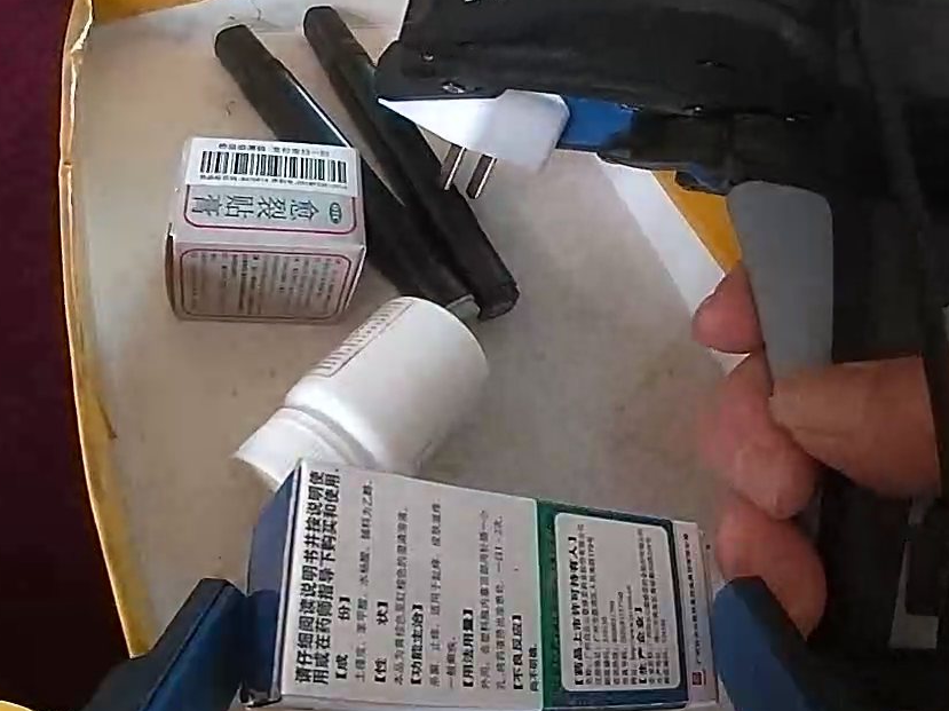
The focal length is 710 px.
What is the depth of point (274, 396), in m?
0.17
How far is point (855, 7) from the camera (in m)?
0.08
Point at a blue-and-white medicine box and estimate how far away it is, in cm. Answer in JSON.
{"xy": [480, 602], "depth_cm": 10.9}
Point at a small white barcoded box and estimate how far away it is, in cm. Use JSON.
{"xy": [268, 230], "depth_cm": 15.4}
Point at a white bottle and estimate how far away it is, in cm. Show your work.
Pixel: (388, 385)
Edge pixels: (319, 362), (421, 464)
Apparent span = sqrt((421 - 319)**2 + (464 - 362)**2) = 144 px
True span ~ 3.1 cm
Distance from the camera = focal length * true span / apparent span = 710 * 3.1 / 144 = 15.3 cm
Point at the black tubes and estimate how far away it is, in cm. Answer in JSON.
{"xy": [387, 153], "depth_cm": 21.2}
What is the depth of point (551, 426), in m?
0.20
